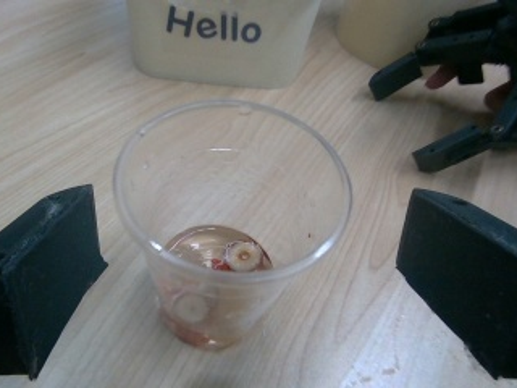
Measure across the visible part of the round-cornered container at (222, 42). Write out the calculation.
Actual span ≈ 13.5 cm
Opposite edges: (133, 44), (306, 44)
Span in the image = 306 − 133 = 173 px
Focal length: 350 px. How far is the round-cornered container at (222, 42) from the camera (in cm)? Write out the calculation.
Distance from the camera = focal length × actual span ÷ span in the image = 350 × 13.5 ÷ 173 = 27.3 cm
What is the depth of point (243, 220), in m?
0.204
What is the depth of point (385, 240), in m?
0.208
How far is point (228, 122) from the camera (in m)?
0.130
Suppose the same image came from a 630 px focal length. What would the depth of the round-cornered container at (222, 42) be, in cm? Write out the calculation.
Distance from the camera = focal length × actual span ÷ span in the image = 630 × 13.5 ÷ 173 = 49.2 cm
